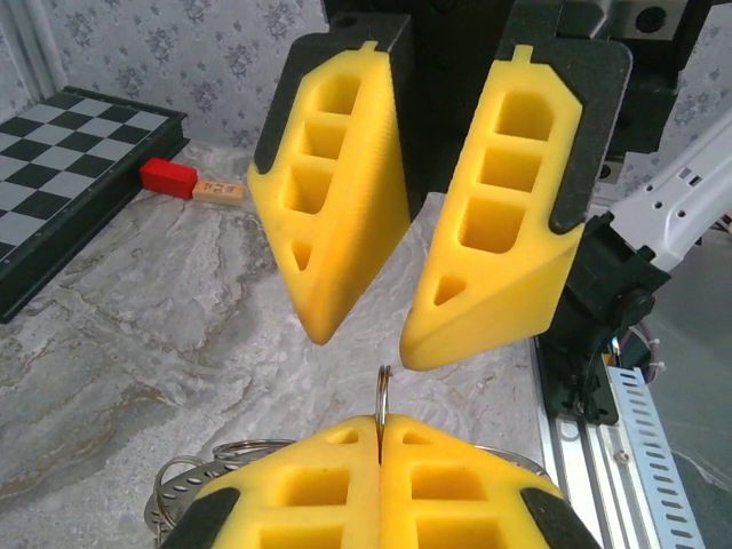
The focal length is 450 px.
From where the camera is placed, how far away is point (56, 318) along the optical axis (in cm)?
41.7

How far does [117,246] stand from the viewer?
1.612 feet

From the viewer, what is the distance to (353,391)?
0.414 meters

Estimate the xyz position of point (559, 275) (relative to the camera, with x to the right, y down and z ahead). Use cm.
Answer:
(3.5, 0.0, 8.4)

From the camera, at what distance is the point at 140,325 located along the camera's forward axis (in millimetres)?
427

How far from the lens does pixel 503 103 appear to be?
0.294 feet

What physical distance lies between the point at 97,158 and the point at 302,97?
0.536 m

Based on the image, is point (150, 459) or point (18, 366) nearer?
point (150, 459)

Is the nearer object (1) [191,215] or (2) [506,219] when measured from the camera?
(2) [506,219]

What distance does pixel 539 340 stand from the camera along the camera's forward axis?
18.91 inches

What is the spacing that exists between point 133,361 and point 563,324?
40.9cm

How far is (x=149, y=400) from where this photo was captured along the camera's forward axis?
377 mm

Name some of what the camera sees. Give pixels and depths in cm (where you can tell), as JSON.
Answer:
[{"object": "small tan block", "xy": [219, 191], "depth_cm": 56.3}, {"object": "thin silvery keyring", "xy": [383, 394]}]

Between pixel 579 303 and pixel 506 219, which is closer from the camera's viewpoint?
pixel 506 219

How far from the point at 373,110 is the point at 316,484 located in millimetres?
75

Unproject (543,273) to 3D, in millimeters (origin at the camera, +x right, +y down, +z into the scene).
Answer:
(31, 0, 82)

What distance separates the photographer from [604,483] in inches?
15.33

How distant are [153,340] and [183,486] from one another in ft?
0.476
